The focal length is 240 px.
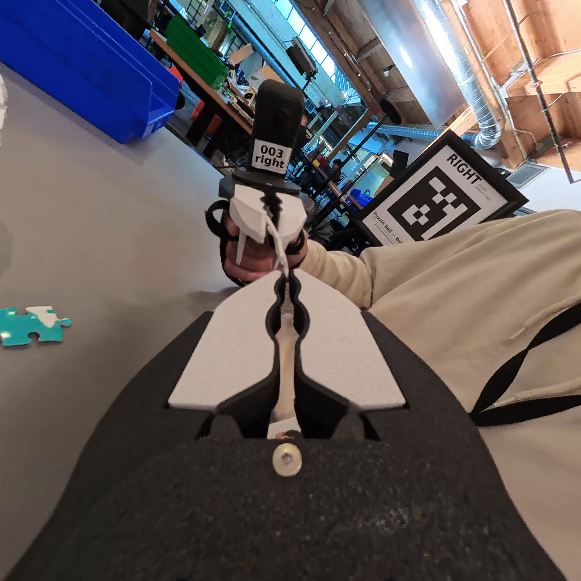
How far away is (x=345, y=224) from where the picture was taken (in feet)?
12.879

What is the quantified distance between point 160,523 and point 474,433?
67mm

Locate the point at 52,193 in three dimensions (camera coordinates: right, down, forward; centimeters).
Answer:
(-22.3, -9.1, 22.8)

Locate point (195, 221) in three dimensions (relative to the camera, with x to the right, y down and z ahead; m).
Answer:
(-0.147, -0.107, 0.378)

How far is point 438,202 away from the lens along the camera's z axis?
0.619 metres

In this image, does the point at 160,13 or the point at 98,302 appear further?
the point at 160,13

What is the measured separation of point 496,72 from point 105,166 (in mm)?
5045

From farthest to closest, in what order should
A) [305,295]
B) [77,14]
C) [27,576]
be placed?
[77,14]
[305,295]
[27,576]

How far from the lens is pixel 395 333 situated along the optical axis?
0.359 metres

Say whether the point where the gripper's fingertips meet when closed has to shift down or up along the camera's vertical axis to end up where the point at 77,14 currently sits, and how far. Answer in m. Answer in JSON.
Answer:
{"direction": "up", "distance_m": 0.449}

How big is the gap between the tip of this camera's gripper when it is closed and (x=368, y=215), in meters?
0.631

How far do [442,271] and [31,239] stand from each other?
0.461 metres

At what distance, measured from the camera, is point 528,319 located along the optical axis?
275 mm

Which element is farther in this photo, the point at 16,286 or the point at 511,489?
the point at 511,489

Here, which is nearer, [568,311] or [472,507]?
[472,507]

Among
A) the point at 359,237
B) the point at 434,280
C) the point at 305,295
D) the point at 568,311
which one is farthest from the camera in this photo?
the point at 359,237

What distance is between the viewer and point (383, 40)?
325.1 centimetres

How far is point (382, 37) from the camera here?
3.228 metres

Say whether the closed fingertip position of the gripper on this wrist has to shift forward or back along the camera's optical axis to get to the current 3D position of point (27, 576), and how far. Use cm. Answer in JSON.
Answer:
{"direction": "back", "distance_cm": 10.4}

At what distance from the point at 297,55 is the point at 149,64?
2351mm

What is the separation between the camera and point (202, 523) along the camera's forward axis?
0.135ft

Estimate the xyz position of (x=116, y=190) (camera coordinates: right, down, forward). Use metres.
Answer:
(-0.210, -0.120, 0.294)

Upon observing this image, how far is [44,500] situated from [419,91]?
16.324ft

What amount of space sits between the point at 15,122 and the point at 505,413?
57.8 cm

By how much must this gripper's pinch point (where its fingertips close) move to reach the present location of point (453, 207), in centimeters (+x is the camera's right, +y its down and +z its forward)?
(40.6, -19.6, 46.2)

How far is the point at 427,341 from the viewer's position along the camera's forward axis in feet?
1.081

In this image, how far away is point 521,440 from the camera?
0.228 m
